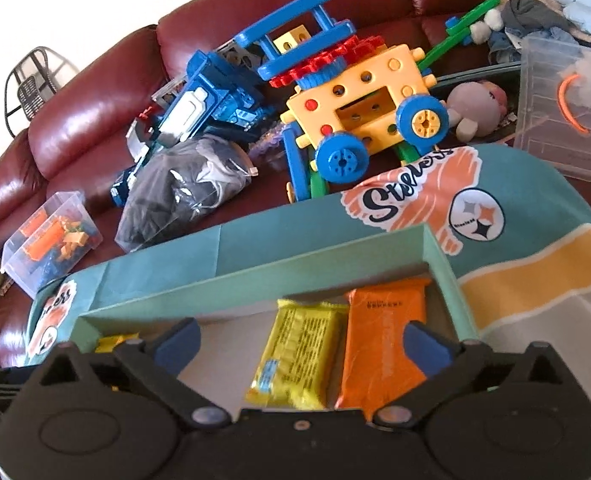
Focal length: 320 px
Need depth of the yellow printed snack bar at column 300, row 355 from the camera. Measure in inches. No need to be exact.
Close to 9in.
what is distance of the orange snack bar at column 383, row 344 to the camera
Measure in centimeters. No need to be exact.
20cm, roughly.
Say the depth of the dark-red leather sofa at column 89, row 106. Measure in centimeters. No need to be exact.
81cm or so.
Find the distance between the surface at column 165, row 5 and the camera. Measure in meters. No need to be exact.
Approximately 0.79m.
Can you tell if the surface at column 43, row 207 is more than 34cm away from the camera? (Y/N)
Y
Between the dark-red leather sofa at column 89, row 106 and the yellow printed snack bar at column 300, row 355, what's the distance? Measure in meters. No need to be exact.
Somewhere around 1.04m.
